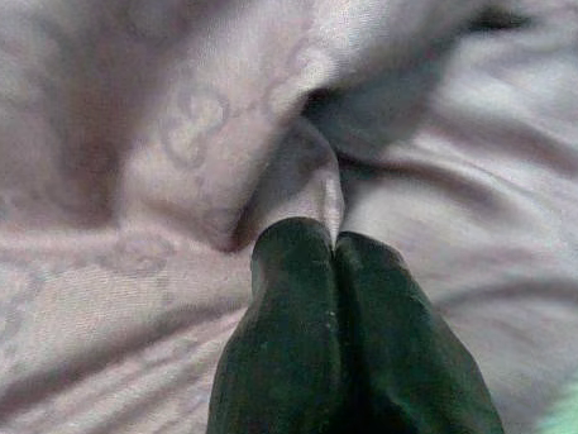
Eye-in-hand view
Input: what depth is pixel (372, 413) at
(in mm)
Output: 60 mm
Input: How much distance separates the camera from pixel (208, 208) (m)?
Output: 0.102 m
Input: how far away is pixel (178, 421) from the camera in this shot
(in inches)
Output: 3.8 in
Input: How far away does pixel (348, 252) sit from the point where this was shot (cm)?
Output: 8.3 cm
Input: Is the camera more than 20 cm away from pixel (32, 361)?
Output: no
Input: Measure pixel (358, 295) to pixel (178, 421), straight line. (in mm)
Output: 48 mm
